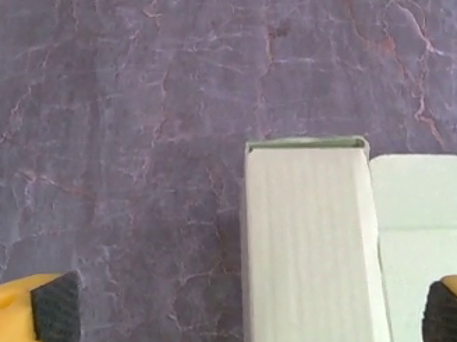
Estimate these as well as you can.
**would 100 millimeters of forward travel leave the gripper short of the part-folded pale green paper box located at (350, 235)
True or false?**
False.

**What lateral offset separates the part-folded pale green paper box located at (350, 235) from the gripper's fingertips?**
Right by 28 millimeters.

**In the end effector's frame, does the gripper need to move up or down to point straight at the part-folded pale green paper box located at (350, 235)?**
Down.

